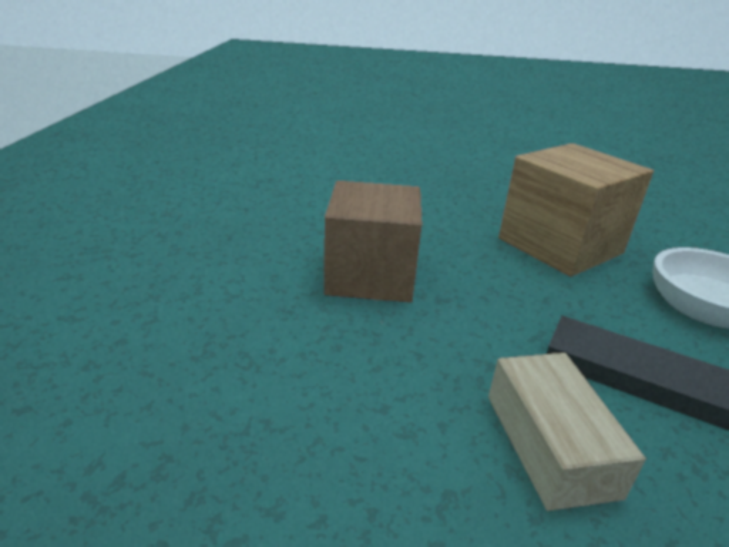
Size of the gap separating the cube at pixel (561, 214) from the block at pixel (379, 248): 6.9 centimetres
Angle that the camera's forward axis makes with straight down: 58 degrees
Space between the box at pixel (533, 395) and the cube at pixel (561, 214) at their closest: 10.5 centimetres
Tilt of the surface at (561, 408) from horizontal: 0 degrees
